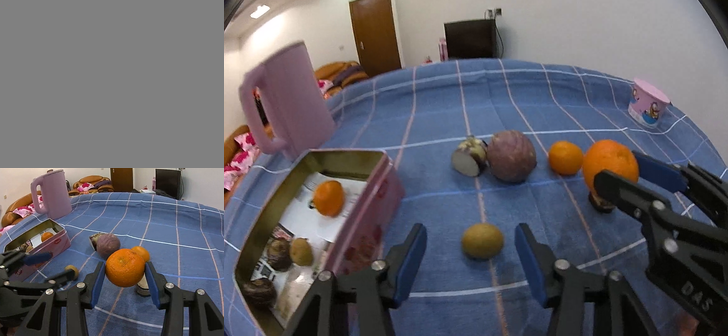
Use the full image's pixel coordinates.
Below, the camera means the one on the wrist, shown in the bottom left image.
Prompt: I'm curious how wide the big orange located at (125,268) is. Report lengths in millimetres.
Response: About 43 millimetres

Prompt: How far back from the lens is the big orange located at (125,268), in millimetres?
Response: About 107 millimetres

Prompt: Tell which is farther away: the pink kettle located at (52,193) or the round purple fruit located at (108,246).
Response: The pink kettle

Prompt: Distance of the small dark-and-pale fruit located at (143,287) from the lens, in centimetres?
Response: About 13.1 centimetres

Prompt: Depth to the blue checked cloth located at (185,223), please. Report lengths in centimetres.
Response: About 31.1 centimetres

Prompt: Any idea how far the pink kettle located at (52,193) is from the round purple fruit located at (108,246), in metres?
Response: About 0.382 metres

